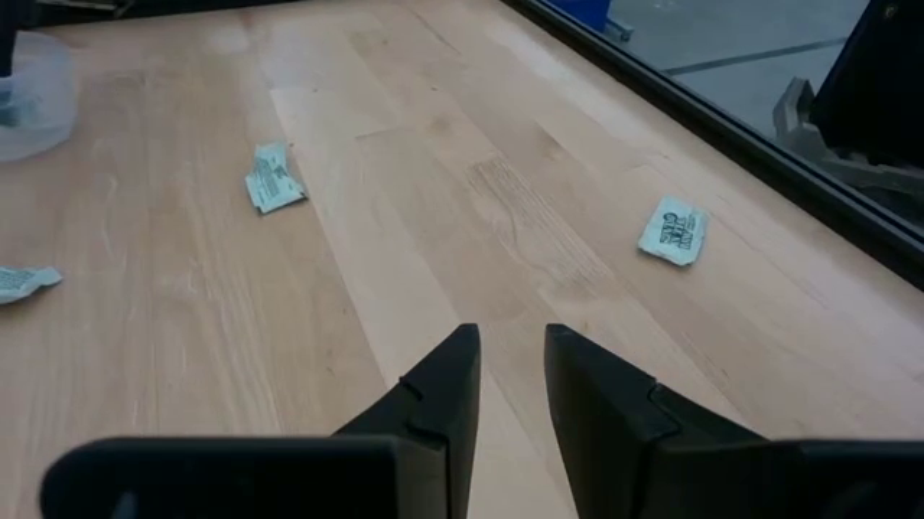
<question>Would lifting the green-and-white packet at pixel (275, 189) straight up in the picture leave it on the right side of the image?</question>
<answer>no</answer>
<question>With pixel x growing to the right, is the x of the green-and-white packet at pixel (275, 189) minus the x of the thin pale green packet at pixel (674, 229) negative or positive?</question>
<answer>negative</answer>
